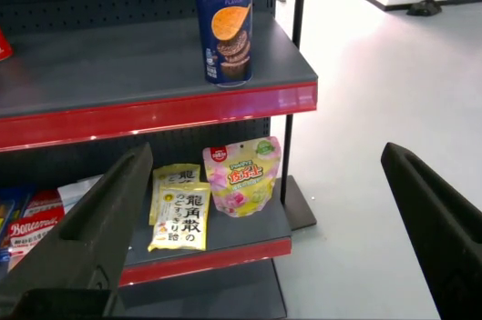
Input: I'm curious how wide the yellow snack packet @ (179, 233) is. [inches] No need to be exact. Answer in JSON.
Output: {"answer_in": 5}
